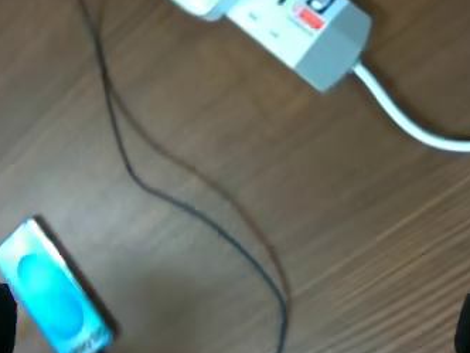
how far away is the phone at [47, 288] from the camera in this shot
I need it in centimetres. 45.3
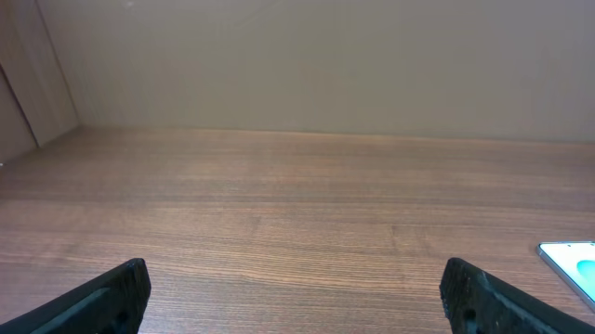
how far away is the phone at [569, 256] from the camera in this shot
I need it in centimetres. 32.3
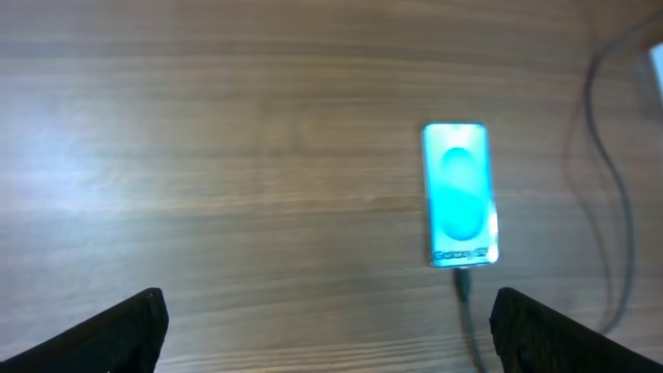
how far away is the phone at [454, 141] from the camera in this shot
I need it in centimetres. 34.4
